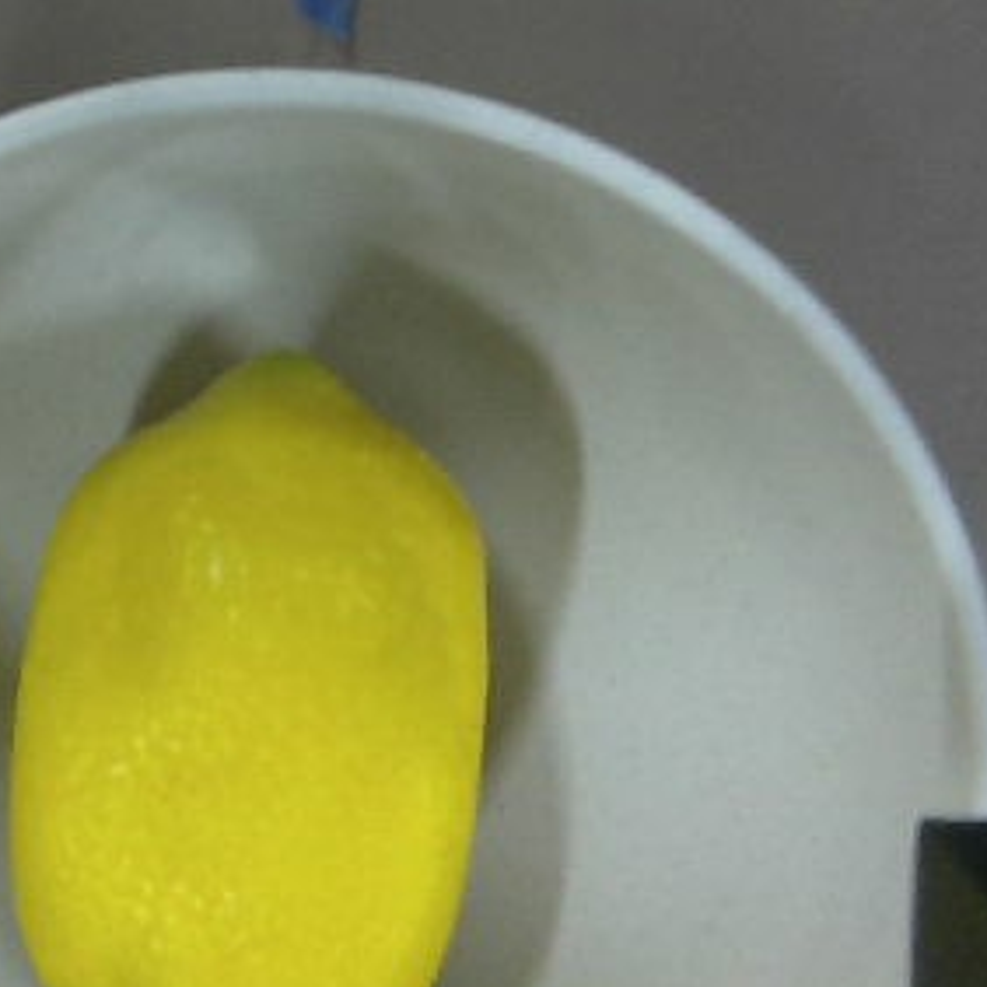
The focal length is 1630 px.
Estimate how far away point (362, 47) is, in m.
0.23
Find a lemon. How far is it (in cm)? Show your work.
Position in the image: (246, 785)
Edges: (19, 716), (479, 755)
Apparent size = √((479 - 19)² + (755 - 716)²) = 462 px
Actual size ≈ 5.4 cm
Distance from the camera = focal length · actual size / apparent size = 1630 · 5.4 / 462 = 19.1 cm
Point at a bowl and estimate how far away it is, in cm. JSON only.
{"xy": [743, 645], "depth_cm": 20.5}
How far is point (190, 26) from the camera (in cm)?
22.6
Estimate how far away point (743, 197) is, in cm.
22.7
